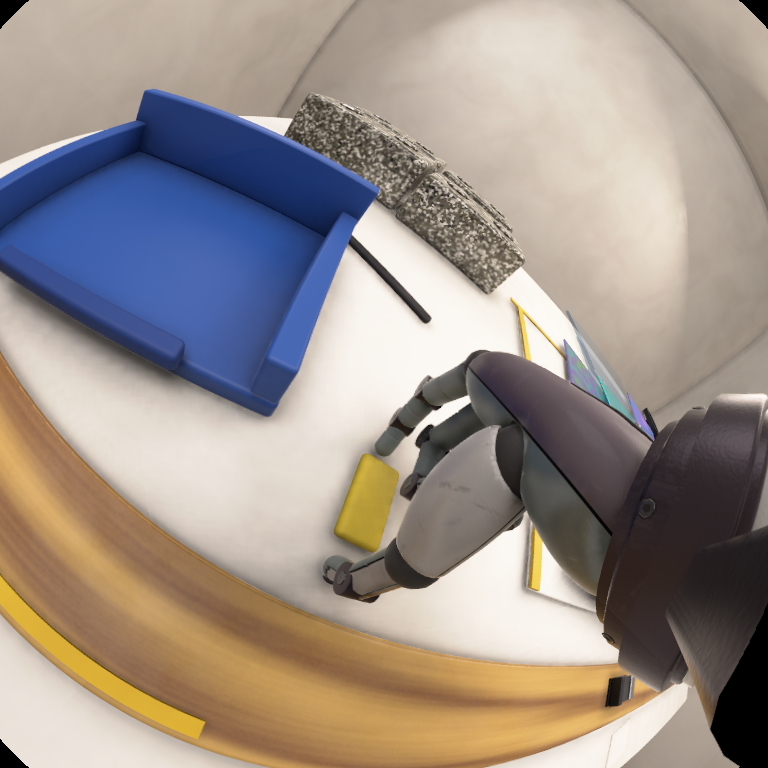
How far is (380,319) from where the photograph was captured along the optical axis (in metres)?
0.298

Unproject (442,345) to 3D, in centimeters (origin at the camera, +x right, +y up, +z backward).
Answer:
(6.4, 4.2, -34.0)

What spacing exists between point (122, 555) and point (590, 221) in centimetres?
224.6

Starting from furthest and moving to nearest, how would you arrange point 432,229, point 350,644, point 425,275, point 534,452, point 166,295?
point 432,229 → point 425,275 → point 166,295 → point 350,644 → point 534,452

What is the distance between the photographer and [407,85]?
1267mm

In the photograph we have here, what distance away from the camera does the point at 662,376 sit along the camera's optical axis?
1.904 meters

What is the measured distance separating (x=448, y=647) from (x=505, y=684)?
0.188 ft

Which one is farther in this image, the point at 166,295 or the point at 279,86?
the point at 279,86

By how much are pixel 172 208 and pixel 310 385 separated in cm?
19.2

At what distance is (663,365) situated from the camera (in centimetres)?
184.8

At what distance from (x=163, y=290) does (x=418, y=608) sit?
25.4 centimetres

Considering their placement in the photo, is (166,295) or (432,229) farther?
(432,229)

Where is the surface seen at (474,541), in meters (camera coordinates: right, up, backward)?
(0.026, -0.045, -0.080)

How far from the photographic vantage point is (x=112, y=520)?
0.087 metres

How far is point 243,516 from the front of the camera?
5.53 inches

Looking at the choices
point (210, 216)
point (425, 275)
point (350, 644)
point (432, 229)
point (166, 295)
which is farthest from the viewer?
point (432, 229)

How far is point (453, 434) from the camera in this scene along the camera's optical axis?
0.160 metres

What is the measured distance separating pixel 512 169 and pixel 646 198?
90.5 centimetres

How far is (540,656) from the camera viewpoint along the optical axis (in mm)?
183

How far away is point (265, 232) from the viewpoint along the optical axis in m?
0.240

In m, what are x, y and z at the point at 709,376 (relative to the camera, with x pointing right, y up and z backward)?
(2.817, 0.065, -1.683)

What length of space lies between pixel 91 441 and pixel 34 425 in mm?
34
